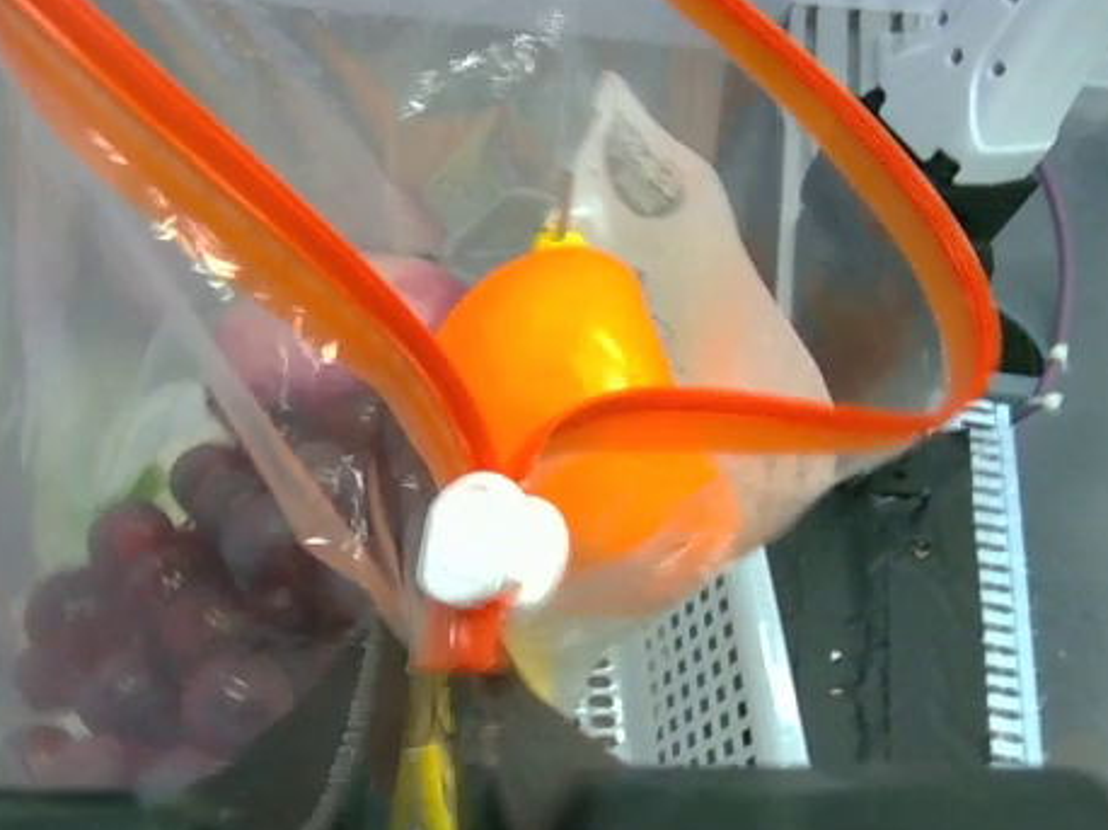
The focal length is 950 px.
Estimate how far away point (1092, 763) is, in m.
0.422
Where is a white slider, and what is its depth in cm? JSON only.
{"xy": [492, 538], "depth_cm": 11.2}
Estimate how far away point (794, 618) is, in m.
0.460
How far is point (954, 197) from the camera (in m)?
0.392
